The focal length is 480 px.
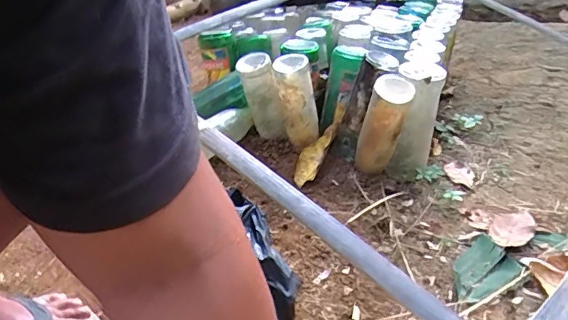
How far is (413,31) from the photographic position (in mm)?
935

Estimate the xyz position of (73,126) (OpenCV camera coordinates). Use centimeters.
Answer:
(-8.5, -1.3, 19.3)

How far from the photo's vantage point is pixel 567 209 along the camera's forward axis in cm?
74.0

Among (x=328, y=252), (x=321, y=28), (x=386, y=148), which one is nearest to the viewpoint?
(x=328, y=252)

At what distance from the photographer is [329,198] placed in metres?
0.768

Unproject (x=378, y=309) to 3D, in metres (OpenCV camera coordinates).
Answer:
(0.113, 0.180, 0.575)

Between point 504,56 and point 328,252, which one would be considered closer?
point 328,252

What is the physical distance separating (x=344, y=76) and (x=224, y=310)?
642 mm

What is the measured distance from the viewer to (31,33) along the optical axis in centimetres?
18.0

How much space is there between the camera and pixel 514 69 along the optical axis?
139.9 cm

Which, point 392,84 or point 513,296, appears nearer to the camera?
point 513,296

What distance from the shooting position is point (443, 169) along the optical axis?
83.0cm

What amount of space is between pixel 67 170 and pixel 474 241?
1.979ft

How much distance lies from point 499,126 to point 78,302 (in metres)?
0.835

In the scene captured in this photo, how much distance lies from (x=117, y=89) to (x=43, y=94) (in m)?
0.027

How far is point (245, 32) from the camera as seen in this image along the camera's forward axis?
3.318 feet

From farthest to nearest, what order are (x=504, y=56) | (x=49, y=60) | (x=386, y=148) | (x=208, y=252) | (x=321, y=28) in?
(x=504, y=56) > (x=321, y=28) > (x=386, y=148) > (x=208, y=252) > (x=49, y=60)

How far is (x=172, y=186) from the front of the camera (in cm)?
22.8

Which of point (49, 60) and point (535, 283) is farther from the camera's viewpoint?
point (535, 283)

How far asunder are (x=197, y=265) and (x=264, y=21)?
90.7 centimetres

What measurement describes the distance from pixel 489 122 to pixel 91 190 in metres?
0.947

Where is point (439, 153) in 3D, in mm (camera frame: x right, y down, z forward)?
(286, -11, 880)

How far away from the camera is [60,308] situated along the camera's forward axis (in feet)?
1.866
